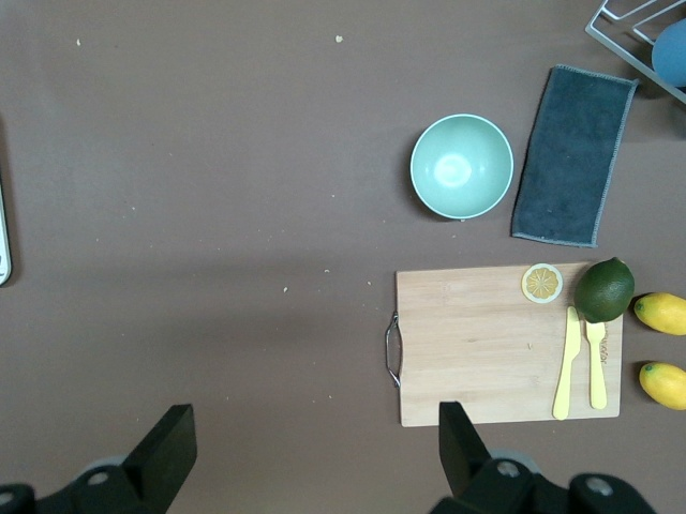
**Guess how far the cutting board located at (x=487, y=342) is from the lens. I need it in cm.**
60.2 cm

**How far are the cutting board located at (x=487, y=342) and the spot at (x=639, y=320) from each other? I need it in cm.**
23.0 cm

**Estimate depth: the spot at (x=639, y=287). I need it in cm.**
60.3 cm

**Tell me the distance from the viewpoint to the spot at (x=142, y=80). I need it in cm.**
56.7 cm

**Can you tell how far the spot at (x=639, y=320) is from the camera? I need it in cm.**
60.7 cm

